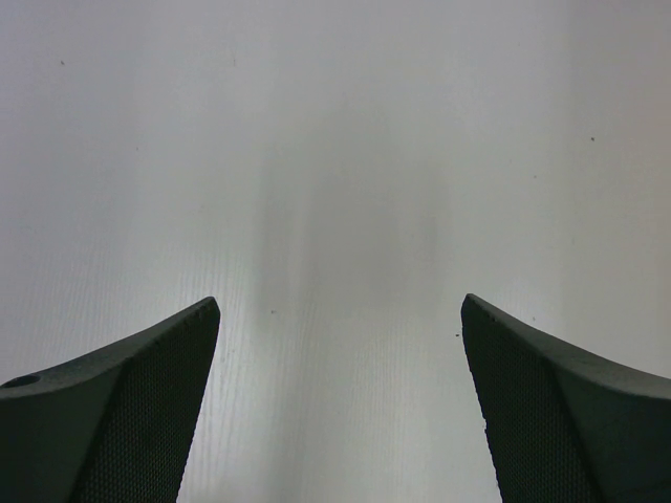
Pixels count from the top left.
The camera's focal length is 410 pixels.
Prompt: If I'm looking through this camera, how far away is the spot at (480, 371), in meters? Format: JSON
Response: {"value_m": 0.127}

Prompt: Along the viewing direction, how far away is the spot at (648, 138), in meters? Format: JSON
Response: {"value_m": 0.422}

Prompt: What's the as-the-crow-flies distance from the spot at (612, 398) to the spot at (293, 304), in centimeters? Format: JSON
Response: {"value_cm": 29.5}

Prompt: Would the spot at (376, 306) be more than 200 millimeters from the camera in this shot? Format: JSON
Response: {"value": true}

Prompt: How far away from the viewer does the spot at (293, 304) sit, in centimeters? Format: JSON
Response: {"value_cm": 34.6}

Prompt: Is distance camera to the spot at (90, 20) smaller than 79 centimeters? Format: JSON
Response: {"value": true}

